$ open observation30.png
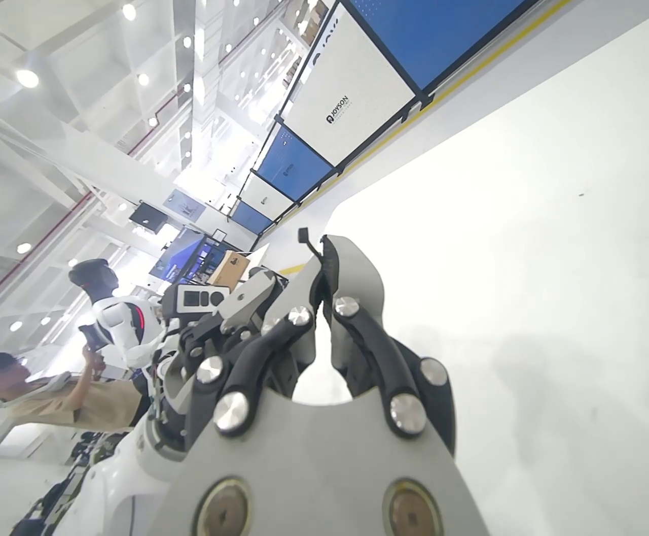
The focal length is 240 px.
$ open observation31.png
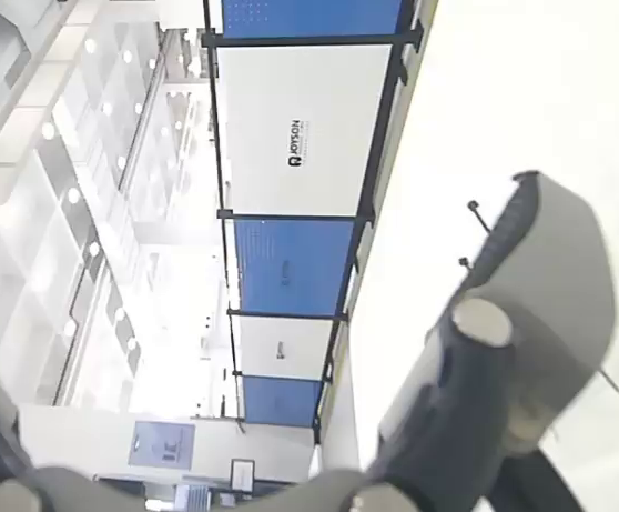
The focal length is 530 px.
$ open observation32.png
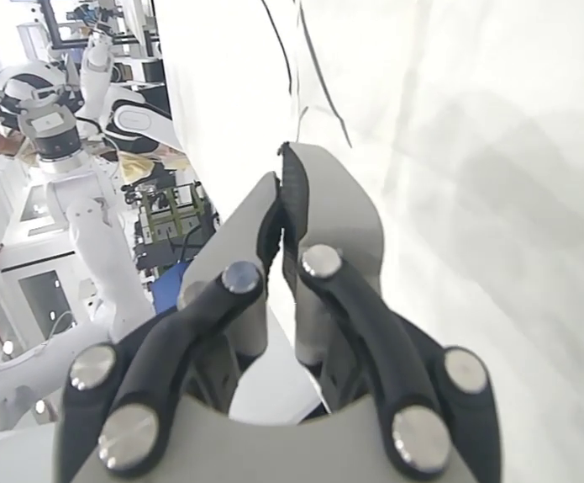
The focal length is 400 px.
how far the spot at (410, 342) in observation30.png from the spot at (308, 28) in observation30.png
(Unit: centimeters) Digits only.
642

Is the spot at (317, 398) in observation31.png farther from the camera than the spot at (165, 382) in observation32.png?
Yes

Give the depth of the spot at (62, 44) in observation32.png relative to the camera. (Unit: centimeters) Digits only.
211

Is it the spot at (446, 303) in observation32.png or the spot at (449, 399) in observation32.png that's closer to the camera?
spot at (449, 399) in observation32.png

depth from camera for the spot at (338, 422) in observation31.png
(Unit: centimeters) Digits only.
468

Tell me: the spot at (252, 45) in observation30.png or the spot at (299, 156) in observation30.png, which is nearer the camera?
spot at (299, 156) in observation30.png

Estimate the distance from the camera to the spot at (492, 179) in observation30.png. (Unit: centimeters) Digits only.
30

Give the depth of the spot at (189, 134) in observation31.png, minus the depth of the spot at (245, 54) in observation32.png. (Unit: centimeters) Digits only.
595

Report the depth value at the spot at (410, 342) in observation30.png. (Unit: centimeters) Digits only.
27

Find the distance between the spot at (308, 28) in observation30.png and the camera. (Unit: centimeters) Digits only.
461

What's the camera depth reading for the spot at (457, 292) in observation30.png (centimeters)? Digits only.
26

